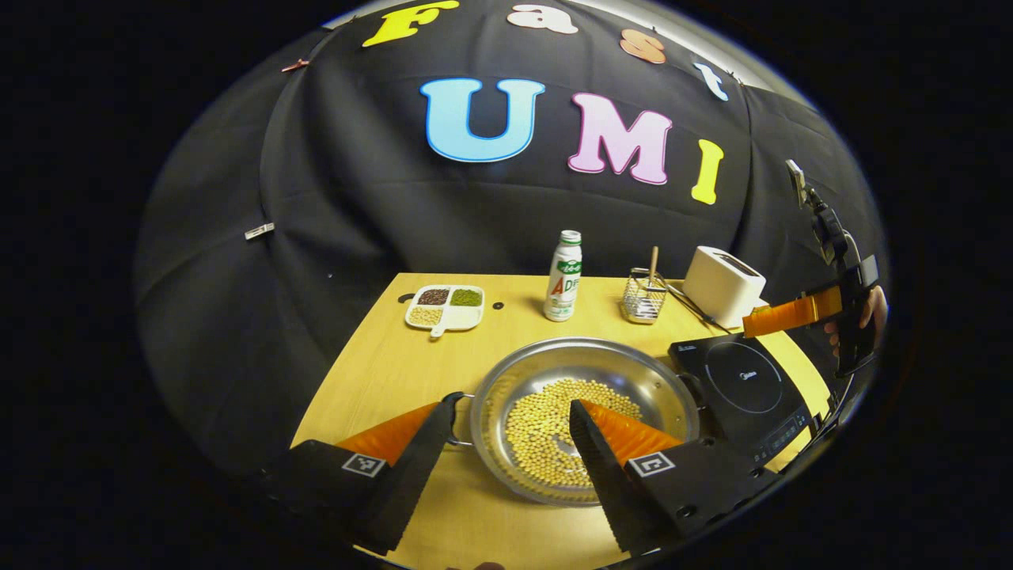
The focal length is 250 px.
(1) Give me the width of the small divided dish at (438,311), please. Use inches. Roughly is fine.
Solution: roughly 6 in
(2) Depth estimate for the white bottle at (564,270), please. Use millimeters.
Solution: roughly 453 mm
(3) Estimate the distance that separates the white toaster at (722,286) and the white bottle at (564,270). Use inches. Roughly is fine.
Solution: roughly 17 in
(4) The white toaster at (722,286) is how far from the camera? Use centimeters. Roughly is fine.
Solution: roughly 45 cm
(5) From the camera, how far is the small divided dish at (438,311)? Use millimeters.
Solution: roughly 497 mm
